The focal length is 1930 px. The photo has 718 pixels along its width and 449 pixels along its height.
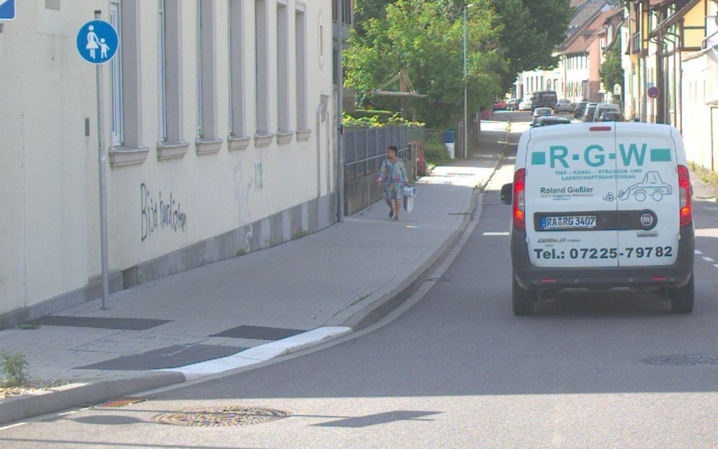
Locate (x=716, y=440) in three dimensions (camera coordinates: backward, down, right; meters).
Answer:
(-9.95, 1.11, 1.85)

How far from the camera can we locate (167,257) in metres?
22.0

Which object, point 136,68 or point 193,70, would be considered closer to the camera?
point 136,68

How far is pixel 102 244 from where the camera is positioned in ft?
62.7

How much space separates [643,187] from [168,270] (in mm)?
6503

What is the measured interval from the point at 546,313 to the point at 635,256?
113 cm

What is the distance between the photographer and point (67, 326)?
16.3 metres

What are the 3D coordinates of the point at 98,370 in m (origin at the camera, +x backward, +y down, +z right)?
(-13.58, 1.02, -1.83)

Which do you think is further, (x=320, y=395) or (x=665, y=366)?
(x=665, y=366)

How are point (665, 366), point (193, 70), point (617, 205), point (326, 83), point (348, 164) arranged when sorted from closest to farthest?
point (665, 366) → point (617, 205) → point (193, 70) → point (326, 83) → point (348, 164)

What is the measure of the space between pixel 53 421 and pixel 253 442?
1.73 m

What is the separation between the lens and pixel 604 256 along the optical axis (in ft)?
57.9

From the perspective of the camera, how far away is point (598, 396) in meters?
12.0

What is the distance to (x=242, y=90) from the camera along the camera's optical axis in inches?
1057

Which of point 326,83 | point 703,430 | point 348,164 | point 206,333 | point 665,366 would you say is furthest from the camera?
point 348,164

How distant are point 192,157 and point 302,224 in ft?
30.3

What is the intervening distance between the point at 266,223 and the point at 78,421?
17.7 metres

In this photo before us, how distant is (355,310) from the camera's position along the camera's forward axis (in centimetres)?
1830

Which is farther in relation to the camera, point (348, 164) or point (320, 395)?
point (348, 164)

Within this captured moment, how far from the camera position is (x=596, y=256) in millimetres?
17718

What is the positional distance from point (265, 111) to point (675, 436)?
1927 cm

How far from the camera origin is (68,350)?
14.7 m

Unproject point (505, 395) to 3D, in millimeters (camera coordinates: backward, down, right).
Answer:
(-12091, 1066, 920)
